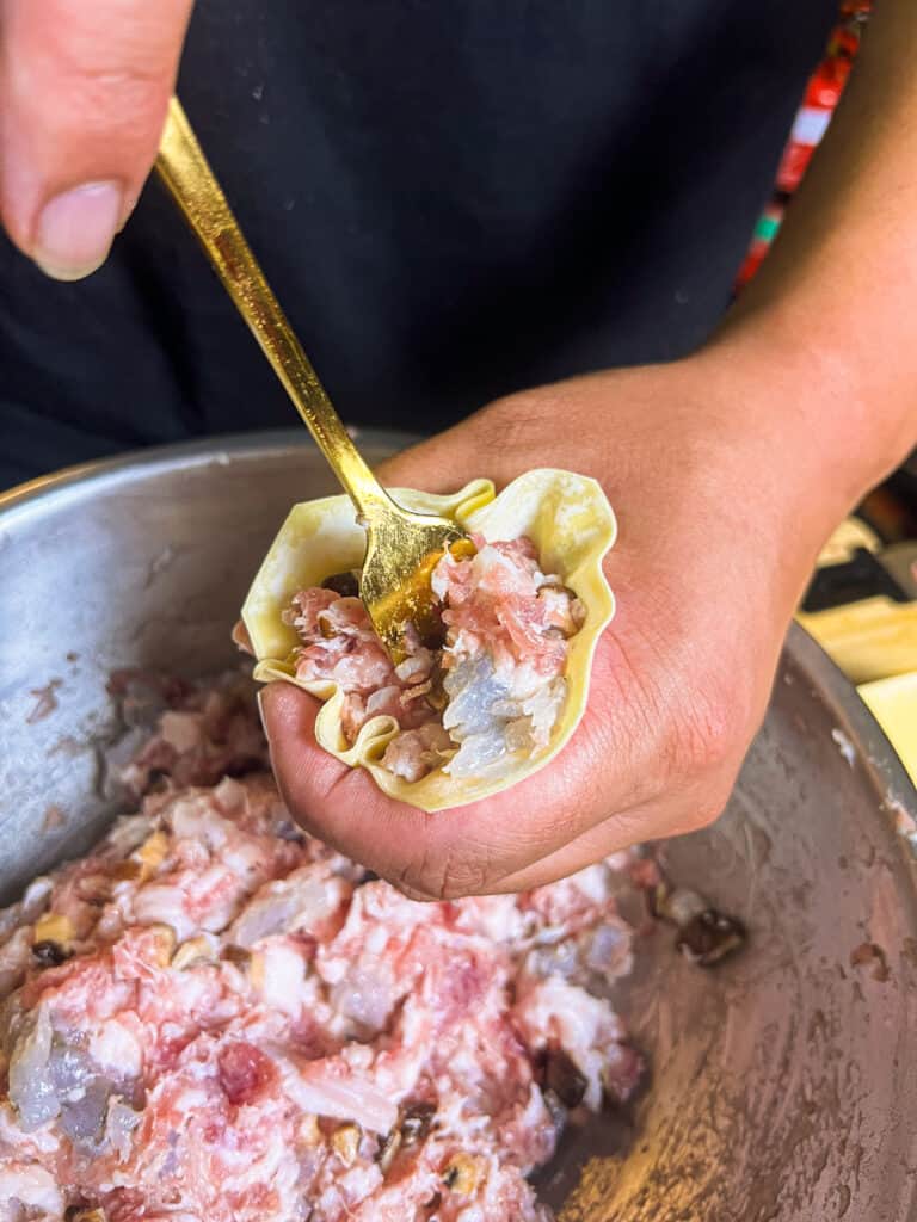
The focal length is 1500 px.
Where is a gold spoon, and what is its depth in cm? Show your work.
Pixel: (289, 362)
Edges: (166, 117), (436, 630)
Size in pixels = √((436 - 166)² + (630 - 117)²) = 580 px
True size ≈ 8.9 cm
Distance from the camera = focal length · true size / size in pixels = 1500 · 8.9 / 580 = 23.0 cm
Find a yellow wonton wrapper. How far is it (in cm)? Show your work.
Pixel: (477, 510)
Edges: (257, 674), (613, 539)
Size in pixels = √((613 - 257)² + (674 - 539)²) = 381 px
True size ≈ 6.2 cm
Distance from the camera = focal length · true size / size in pixels = 1500 · 6.2 / 381 = 24.4 cm
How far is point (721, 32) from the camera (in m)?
0.326
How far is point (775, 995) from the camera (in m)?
0.275
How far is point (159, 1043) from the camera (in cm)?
27.2
